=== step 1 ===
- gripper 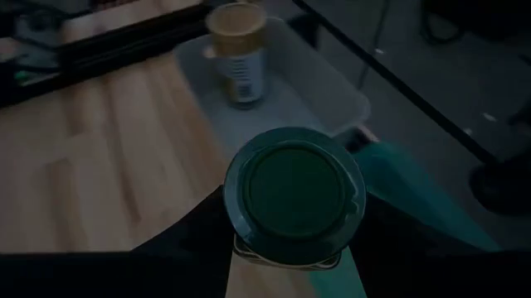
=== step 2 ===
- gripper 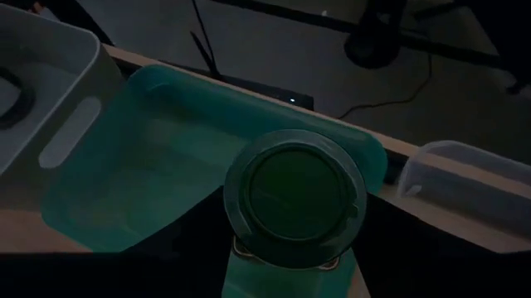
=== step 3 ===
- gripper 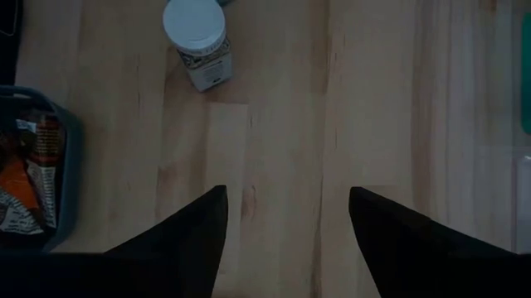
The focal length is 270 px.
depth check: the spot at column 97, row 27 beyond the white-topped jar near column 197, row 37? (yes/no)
Yes
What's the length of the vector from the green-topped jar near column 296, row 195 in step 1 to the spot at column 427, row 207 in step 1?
21cm
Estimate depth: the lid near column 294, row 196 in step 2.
9cm
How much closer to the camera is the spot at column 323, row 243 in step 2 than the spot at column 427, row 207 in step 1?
15cm
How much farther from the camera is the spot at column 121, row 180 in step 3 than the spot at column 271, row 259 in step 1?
20cm
